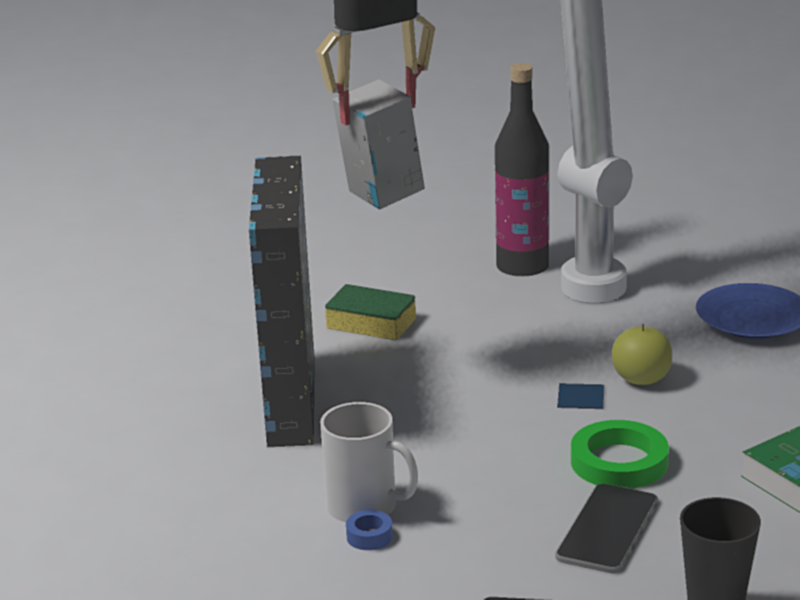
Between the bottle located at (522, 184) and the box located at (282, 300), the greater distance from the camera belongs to the bottle.
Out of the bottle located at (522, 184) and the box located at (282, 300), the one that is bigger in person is the box.
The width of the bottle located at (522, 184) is 0.07 m.
